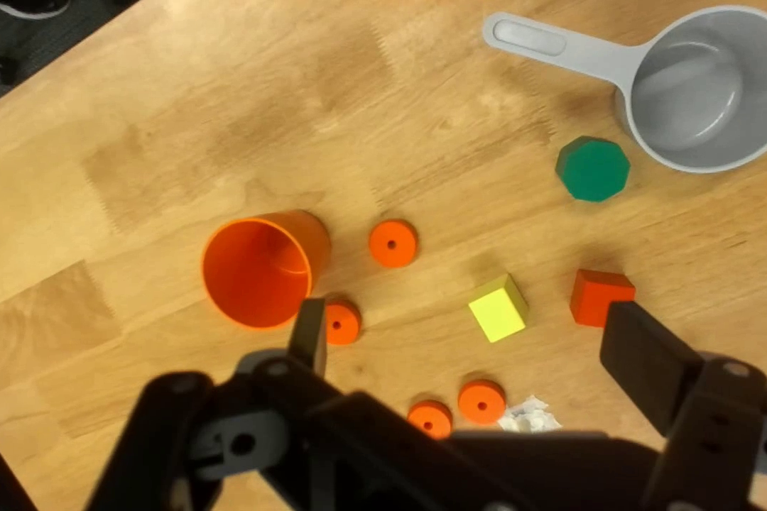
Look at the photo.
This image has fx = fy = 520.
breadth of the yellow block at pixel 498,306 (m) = 0.037
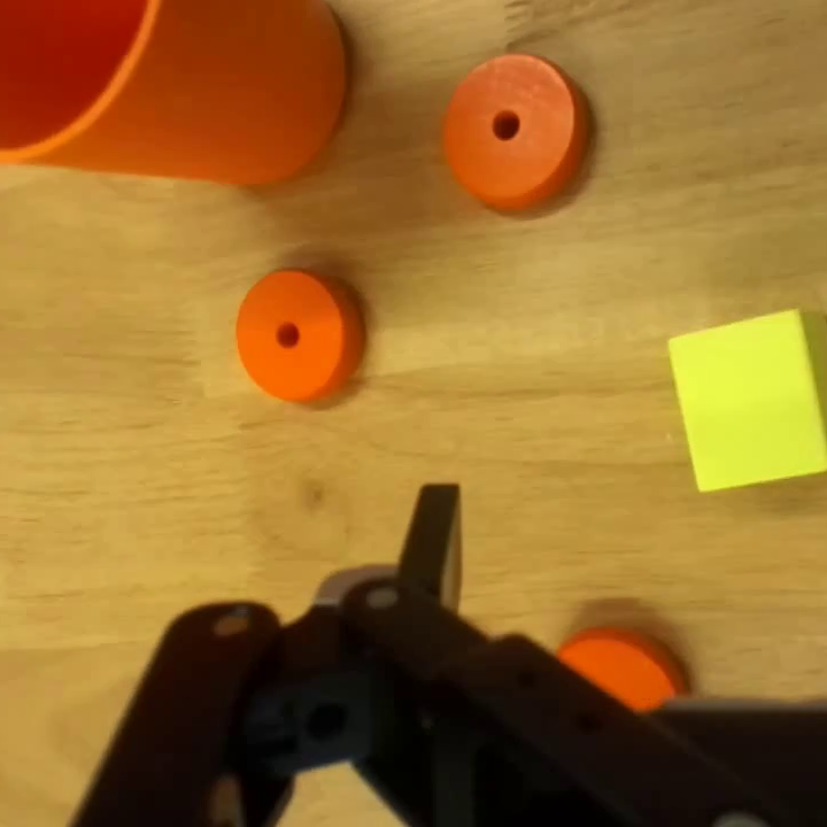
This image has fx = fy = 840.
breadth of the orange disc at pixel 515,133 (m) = 0.036
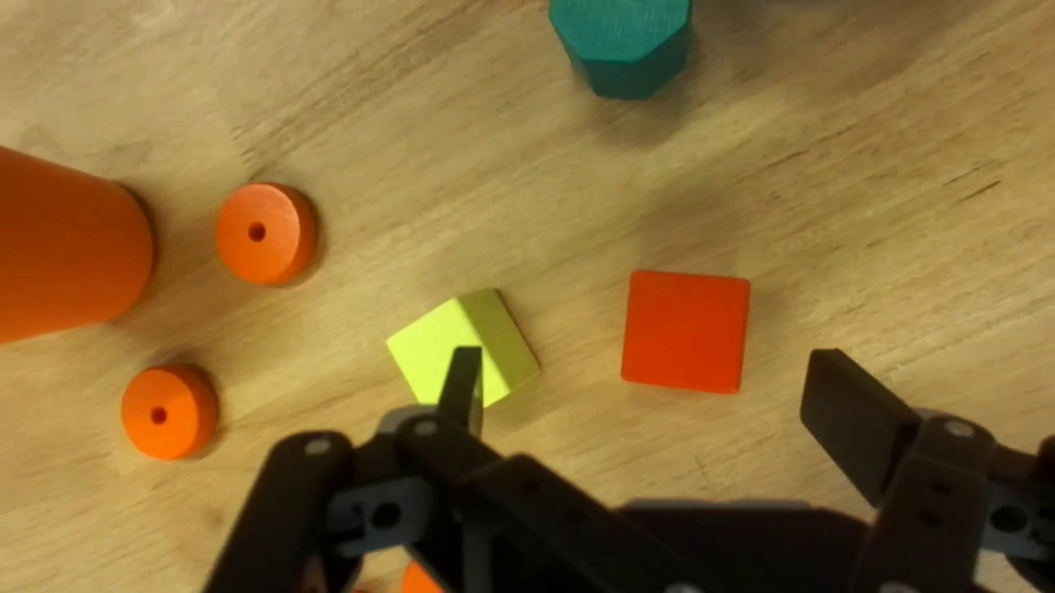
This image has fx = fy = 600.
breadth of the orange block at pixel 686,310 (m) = 0.033
